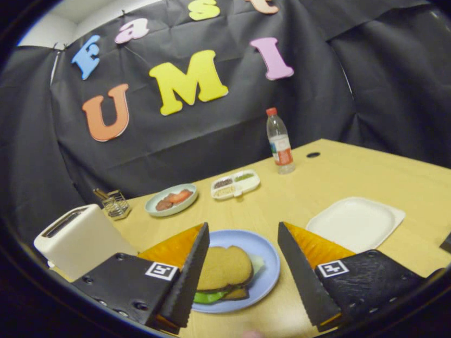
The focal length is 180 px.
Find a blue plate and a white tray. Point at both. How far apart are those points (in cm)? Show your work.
Blue plate: pixel (246, 240), depth ≈ 26.3 cm
White tray: pixel (241, 186), depth ≈ 53.7 cm
Difference in the image plane ≈ 4.5 cm
Depth difference = 53.7 − 26.3 = 27.4 cm
Distance = √(difference in the image plane² + depth difference²) = √(4.5² + 27.4²) = 27.8 cm
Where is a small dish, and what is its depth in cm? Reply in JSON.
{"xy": [174, 189], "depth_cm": 62.7}
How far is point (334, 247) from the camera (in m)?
0.09
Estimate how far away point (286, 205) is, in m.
0.39
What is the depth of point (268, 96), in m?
0.86
